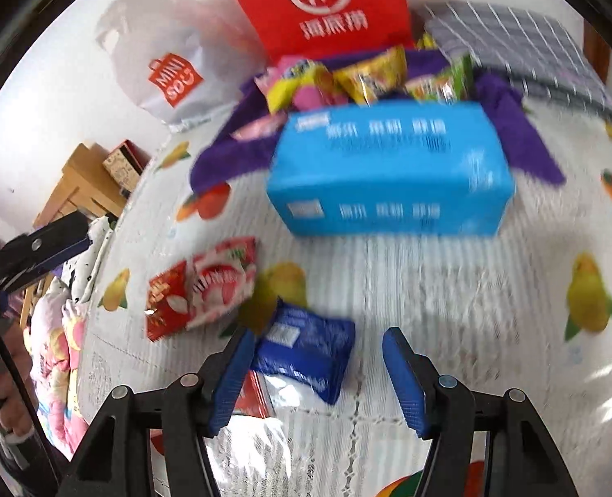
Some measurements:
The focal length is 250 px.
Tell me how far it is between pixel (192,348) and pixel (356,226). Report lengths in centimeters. 16.1 cm
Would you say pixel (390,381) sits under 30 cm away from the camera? yes
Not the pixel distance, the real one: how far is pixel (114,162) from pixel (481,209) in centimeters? 93.4 cm
